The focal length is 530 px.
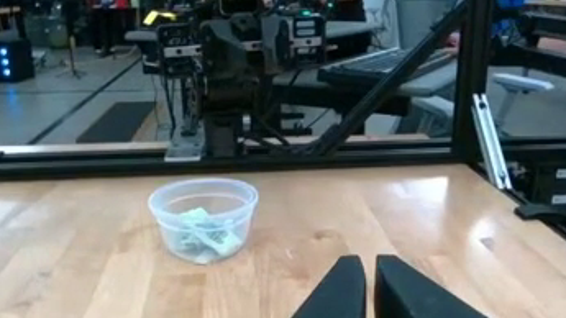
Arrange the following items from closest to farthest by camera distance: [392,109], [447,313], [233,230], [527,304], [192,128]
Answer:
[447,313] < [527,304] < [233,230] < [192,128] < [392,109]

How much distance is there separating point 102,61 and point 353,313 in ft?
17.648

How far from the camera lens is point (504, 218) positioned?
0.599m

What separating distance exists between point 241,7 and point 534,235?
0.409 meters

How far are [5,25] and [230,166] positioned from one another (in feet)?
15.724

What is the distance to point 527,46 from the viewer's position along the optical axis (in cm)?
79.1

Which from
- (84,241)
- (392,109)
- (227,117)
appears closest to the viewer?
(84,241)

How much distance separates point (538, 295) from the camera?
1.454 ft

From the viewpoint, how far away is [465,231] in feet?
1.865

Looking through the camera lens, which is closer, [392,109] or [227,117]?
[227,117]

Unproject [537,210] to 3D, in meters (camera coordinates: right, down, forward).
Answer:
(0.300, 0.061, 0.604)

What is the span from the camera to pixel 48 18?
485.0cm

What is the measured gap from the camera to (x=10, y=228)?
1.961 feet

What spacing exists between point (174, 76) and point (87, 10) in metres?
4.775

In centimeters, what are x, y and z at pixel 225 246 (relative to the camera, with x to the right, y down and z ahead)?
(-5.5, 8.6, 52.1)

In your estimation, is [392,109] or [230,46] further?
[392,109]

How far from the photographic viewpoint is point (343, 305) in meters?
0.079

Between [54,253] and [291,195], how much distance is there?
0.280 meters

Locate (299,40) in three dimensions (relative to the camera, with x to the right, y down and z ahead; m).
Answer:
(0.020, -0.135, 0.611)

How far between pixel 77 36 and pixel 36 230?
4.795 m

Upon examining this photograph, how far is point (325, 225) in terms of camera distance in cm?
59.0

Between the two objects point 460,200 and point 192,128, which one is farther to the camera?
point 192,128

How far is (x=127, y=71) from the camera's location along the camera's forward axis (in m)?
4.740
